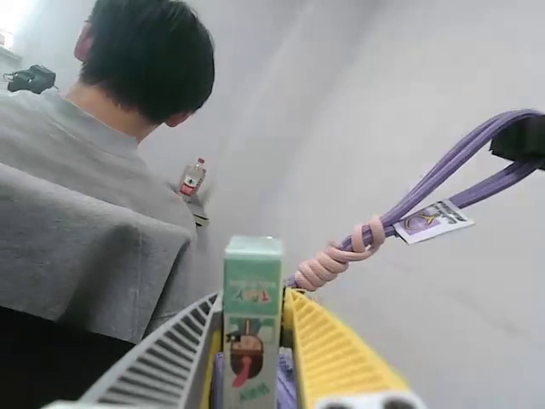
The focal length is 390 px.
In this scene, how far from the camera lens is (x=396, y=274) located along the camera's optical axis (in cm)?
99.1

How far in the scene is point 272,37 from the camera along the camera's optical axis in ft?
6.357

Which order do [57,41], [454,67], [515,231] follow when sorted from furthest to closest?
[57,41], [454,67], [515,231]

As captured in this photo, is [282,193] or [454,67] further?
[282,193]

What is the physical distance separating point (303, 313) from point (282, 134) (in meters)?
1.808

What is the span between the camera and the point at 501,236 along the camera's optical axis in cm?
79.2

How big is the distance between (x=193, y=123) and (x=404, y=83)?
1015 millimetres

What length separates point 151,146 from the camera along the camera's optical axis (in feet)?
6.191

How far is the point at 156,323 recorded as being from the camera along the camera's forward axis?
1.680ft

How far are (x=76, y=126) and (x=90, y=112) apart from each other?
3.7 centimetres

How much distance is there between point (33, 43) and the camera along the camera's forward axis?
1700mm

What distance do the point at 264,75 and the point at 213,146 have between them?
44.3 cm

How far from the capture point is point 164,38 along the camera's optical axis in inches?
20.86

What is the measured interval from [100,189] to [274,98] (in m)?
1.517

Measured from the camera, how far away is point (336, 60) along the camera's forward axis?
184.7cm

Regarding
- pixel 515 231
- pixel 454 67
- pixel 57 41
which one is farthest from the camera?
pixel 57 41

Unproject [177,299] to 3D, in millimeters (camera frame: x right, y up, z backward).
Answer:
(-116, -134, -527)

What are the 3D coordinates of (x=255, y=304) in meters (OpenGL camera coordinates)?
(-0.002, -0.031, -0.117)

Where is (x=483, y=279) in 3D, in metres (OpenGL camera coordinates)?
(0.444, -0.157, -0.783)

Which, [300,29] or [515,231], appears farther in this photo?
[300,29]

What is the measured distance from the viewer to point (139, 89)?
539 millimetres

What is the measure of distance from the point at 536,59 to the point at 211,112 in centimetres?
136.8
